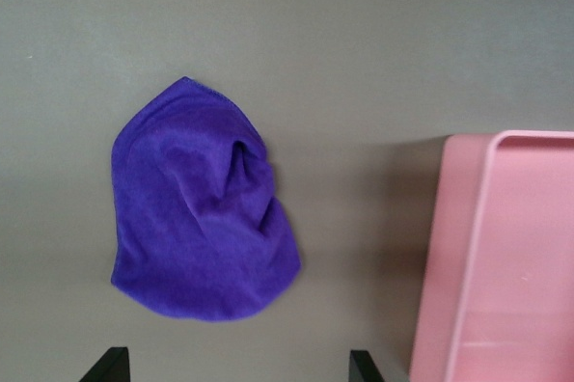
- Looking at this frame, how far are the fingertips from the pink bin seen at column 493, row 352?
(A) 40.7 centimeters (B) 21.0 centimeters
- A
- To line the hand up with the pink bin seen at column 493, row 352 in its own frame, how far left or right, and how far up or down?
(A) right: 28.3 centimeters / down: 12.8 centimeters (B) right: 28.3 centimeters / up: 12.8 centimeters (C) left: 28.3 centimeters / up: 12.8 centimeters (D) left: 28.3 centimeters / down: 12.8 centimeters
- A
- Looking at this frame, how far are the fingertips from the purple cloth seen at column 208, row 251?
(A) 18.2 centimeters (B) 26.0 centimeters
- B
